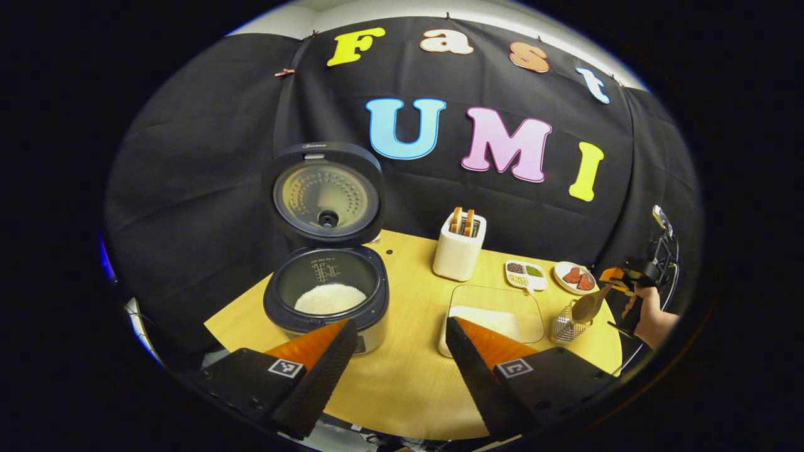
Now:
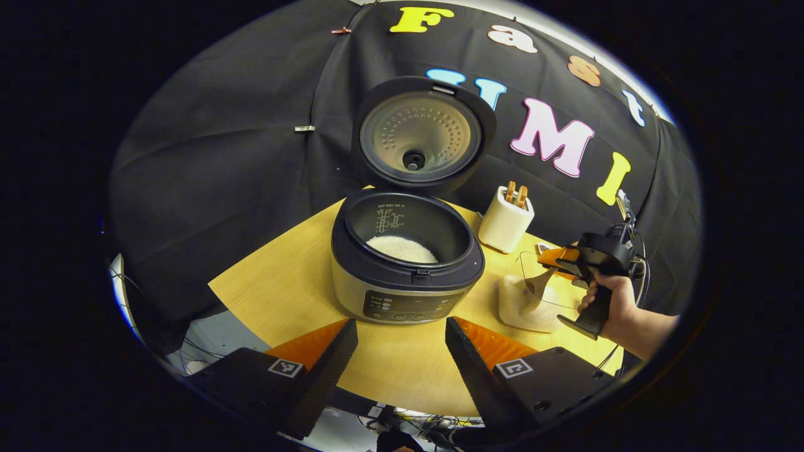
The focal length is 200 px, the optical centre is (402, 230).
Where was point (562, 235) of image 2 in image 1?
[536, 247]
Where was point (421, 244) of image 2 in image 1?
[356, 288]
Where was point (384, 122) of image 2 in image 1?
[288, 193]
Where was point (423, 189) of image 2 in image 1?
[350, 241]
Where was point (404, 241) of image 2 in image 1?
[342, 287]
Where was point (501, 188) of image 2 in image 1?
[450, 216]
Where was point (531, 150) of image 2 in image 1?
[485, 165]
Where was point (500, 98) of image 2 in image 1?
[441, 117]
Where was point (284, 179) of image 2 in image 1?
[262, 230]
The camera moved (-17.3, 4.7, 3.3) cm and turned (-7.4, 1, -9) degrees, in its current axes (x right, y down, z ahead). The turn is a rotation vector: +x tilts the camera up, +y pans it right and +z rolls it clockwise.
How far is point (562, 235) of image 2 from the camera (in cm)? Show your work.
In image 1: (536, 247)
Lens distortion: too large to triangulate
Depth ≈ 73.5 cm
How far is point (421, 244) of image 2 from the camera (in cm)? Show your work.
In image 1: (356, 288)
Lens distortion: too large to triangulate
Depth ≈ 43.7 cm
